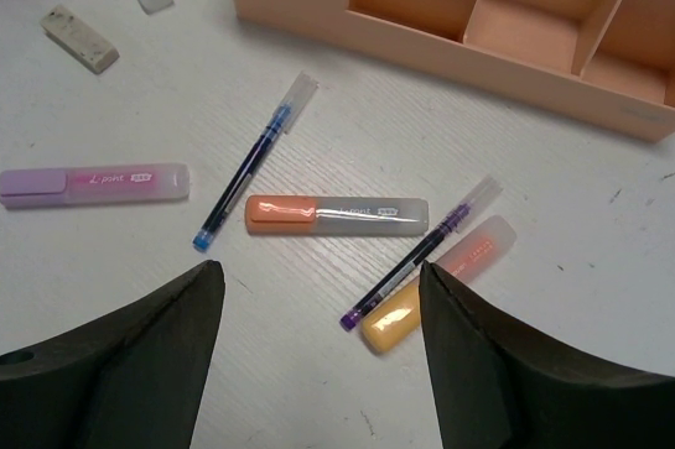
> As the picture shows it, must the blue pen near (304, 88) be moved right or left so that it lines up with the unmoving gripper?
Right.
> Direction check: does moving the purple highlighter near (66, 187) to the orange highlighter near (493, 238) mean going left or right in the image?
Right.
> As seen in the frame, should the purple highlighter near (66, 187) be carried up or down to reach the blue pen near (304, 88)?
Up.
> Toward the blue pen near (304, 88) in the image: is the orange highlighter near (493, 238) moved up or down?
Up.
